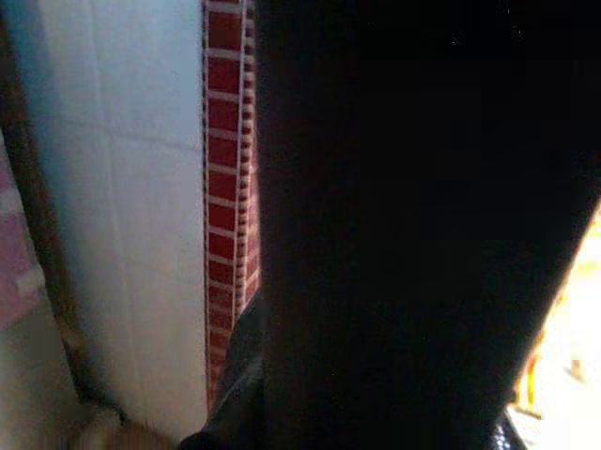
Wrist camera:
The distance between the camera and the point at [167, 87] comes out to 483 mm.
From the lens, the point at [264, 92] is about 51 mm away.
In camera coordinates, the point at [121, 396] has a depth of 833 mm.
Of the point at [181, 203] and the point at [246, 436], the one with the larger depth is the point at [181, 203].
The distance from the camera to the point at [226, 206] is 525 mm.
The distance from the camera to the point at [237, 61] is 439 mm.
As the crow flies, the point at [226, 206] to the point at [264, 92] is 484 mm.
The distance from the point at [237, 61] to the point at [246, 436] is 441 mm.
